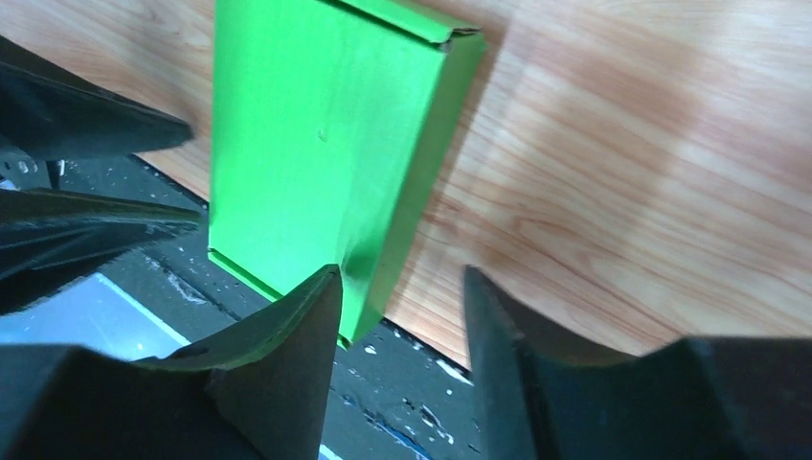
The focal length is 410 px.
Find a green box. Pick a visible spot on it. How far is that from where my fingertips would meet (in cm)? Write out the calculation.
Where the fingertips would meet: at (385, 277), depth ≈ 14.9 cm
Green box: at (345, 74), depth ≈ 12.0 cm
Forward = object depth − fingertip depth = 12.0 − 14.9 = -2.9 cm
Right of the fingertips ≈ -1.1 cm
Down from the fingertips ≈ -6.3 cm
Distance = √(forward² + right² + down²) = √((-2.9)² + (-1.1)² + (-6.3)²) = 7.0 cm
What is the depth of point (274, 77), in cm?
13.3
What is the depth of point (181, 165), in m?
0.21
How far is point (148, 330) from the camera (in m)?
0.31
